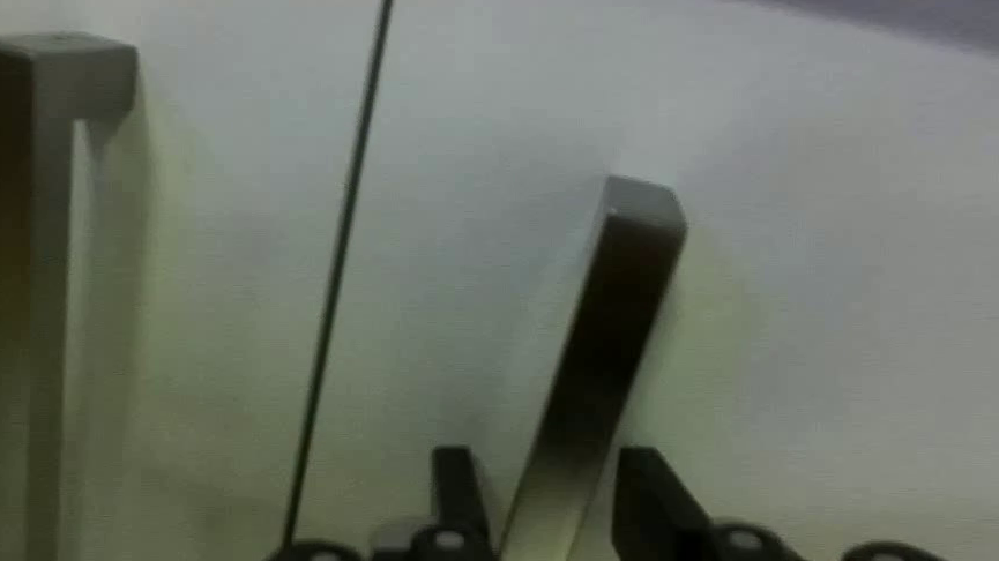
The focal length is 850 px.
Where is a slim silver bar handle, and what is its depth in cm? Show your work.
Position in the image: (640, 226)
Endpoints: (553, 380), (625, 401)
Apparent size = √((625 − 553)² + (401 − 380)²) = 75 px
Physical size ≈ 1.2 cm
Distance from the camera = focal length × physical size / apparent size = 850 × 1.2 / 75 = 13.6 cm
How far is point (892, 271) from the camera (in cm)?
14.9
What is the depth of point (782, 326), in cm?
15.7
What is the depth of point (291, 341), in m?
0.185
